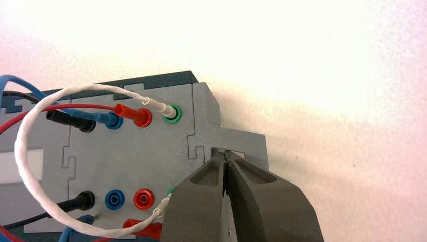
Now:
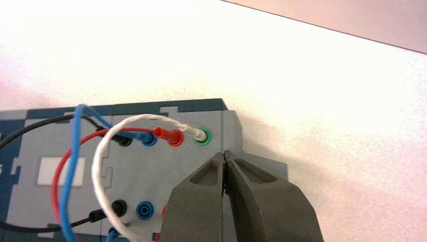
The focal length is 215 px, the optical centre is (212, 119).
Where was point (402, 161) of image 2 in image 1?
[391, 70]
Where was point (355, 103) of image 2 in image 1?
[345, 19]
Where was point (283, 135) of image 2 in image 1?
[274, 57]
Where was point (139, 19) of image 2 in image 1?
out of view
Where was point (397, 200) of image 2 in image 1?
[387, 107]
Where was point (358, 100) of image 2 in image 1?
[347, 16]
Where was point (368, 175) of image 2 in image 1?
[360, 87]
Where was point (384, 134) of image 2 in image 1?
[374, 46]
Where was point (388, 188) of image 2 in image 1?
[379, 97]
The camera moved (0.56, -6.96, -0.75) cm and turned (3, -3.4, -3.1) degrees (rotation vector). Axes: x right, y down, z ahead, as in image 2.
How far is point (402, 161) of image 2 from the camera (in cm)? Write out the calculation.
Match in image 1: (391, 70)
Lens distortion: small
With the camera's turn undone = (391, 70) rotated by (-3, 3.4, 3.1) degrees = (414, 90)
Shift in y = 90 − 161 = -71 px
Pixels from centre = 90 − 119 = -29 px
Depth = (focal length × move down − pixels from centre × move ahead) ÷ shift = (215 × (-6.96) − (-29) × (-0.75)) ÷ (-71) = (-1496.4 − 21.75) ÷ (-71) = -1518.15 ÷ (-71) = 21.4 cm
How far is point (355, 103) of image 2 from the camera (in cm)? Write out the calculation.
Match in image 1: (345, 19)
Lens distortion: small
With the camera's turn undone = (345, 19) rotated by (-3, 3.4, 3.1) degrees = (365, 36)
Shift in y = 36 − 103 = -67 px
Pixels from centre = 36 − 119 = -83 px
Depth = (focal length × move down − pixels from centre × move ahead) ÷ shift = (215 × (-6.96) − (-83) × (-0.75)) ÷ (-67) = (-1496.4 − 62.25) ÷ (-67) = -1558.65 ÷ (-67) = 23.3 cm
